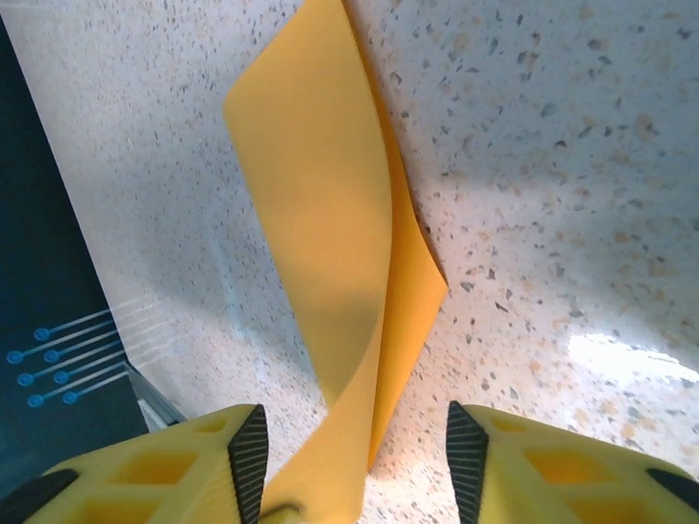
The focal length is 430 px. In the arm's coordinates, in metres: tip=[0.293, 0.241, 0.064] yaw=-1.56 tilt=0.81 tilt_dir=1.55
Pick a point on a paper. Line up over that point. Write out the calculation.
Paper: pixel (307, 119)
Going straight down, the gripper lands at: (493, 324)
Offset right in the image ≈ -0.081 m
Offset up in the image ≈ 0.053 m
Image right, in the arm's axes = (cos(yaw), sin(yaw)) = (cos(-1.56), sin(-1.56)) = (0.011, -1.000)
Image up, in the arm's axes = (-sin(yaw), cos(yaw)) = (1.000, 0.011)
Move = offset right × image right + offset up × image up = -0.081 × (0.011, -1.000) + 0.053 × (1.000, 0.011) = (0.052, 0.082) m
New position = tip + move = (0.293, 0.241) + (0.052, 0.082) = (0.345, 0.323) m
Length of the move = √(0.052² + 0.082²) = 0.097 m
Already lined up (within 0.02 m)? 0.097 ≥ 0.02, so no
